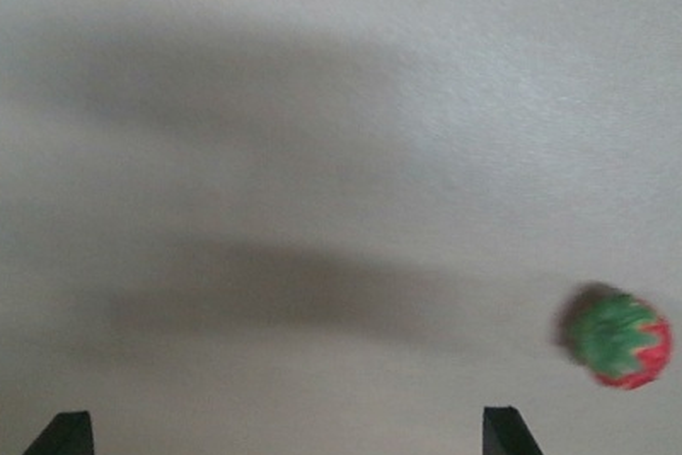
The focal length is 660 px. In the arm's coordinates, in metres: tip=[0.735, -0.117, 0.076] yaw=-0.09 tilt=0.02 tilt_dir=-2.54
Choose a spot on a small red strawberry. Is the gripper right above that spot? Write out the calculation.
Small red strawberry: at (619, 336)
Spot straight below the gripper: (305, 312)
Gap right in the image ≈ 0.109 m
Gap up in the image ≈ -0.001 m
Image right, in the arm's axes = (cos(yaw), sin(yaw)) = (cos(-0.09), sin(-0.09)) = (0.996, -0.090)
Image up, in the arm's axes = (-sin(yaw), cos(yaw)) = (0.090, 0.996)
Move = gap right * image right + gap up * image up = 0.109 * (0.996, -0.090) + (-0.001) * (0.090, 0.996) = (0.108, -0.011) m
Goal = tip + move = (0.735, -0.117) + (0.108, -0.011) = (0.843, -0.128) m
Length of the move = sqrt(0.108^2 + (-0.011)^2) = 0.109 m
Lined up (within 0.02 m)? 0.109 >= 0.02, so no
